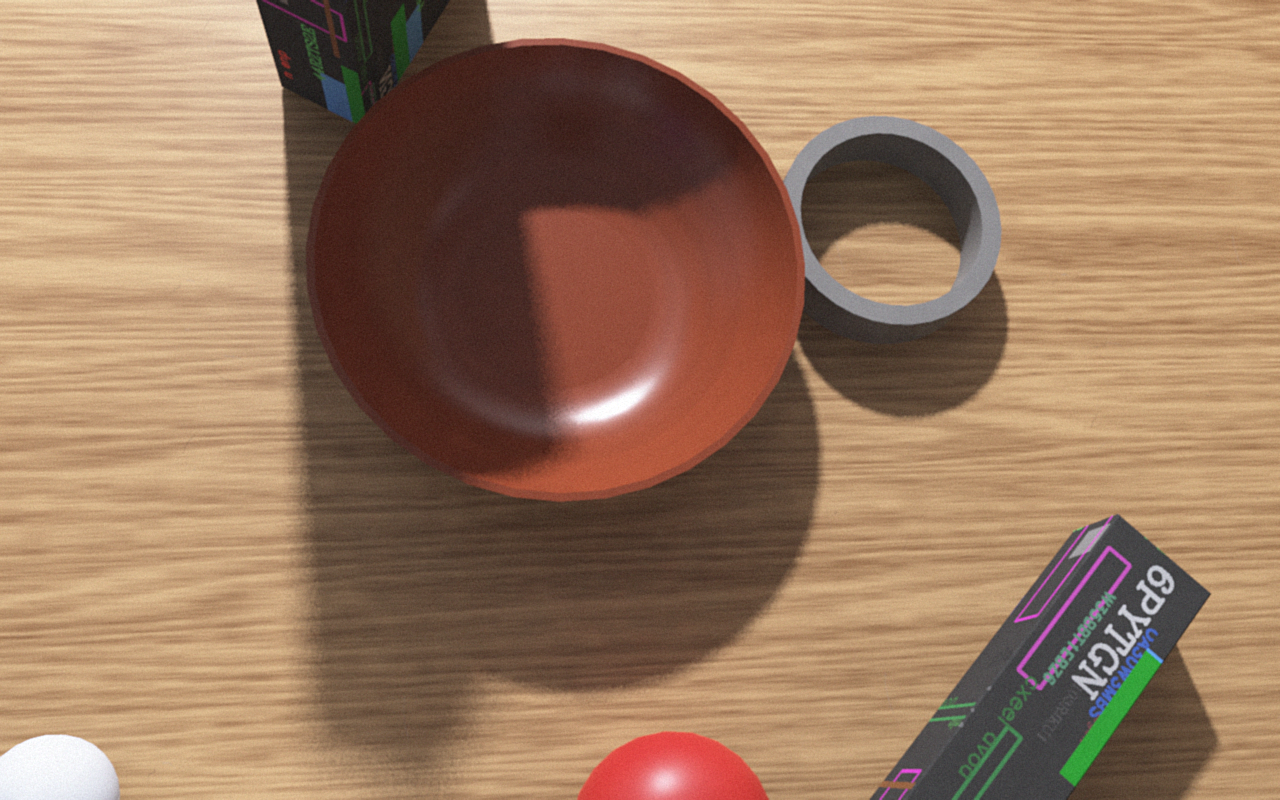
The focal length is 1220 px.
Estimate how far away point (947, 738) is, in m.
0.425
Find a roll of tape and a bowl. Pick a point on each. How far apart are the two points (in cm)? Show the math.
Roll of tape: at (945, 180), depth ~ 51.5 cm
Bowl: at (555, 269), depth ~ 48.9 cm
Gap across the image ~ 16.8 cm
Depth gap = 51.5 - 48.9 = 2.6 cm
Distance = sqrt(gap across the image**2 + depth gap**2) = sqrt(16.8**2 + 2.6**2) = 17.0 cm
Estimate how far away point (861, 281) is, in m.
0.509
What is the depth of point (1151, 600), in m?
0.446
